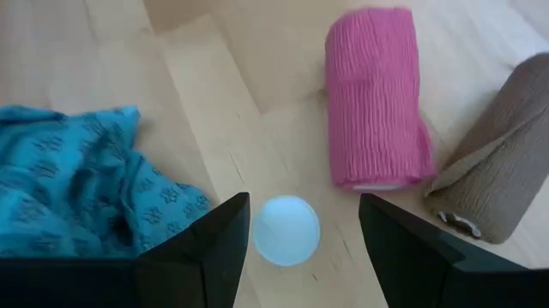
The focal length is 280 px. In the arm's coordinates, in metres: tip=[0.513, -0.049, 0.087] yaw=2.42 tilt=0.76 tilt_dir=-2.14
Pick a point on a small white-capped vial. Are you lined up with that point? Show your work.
Small white-capped vial: pixel (287, 230)
Spot straight below the gripper: (302, 204)
Offset right in the image ≈ -0.007 m
Offset up in the image ≈ -0.010 m
Image right, in the arm's axes = (cos(yaw), sin(yaw)) = (cos(2.42), sin(2.42)) = (-0.751, 0.661)
Image up, in the arm's axes = (-sin(yaw), cos(yaw)) = (-0.661, -0.751)
Move = offset right · image right + offset up · image up = -0.007 · (-0.751, 0.661) + (-0.010) · (-0.661, -0.751) = (0.012, 0.003) m
Goal = tip + move = (0.513, -0.049) + (0.012, 0.003) = (0.525, -0.046) m
Length of the move = √(0.012² + 0.003²) = 0.012 m
Lined up (within 0.02 m)? 0.012 < 0.02, so yes
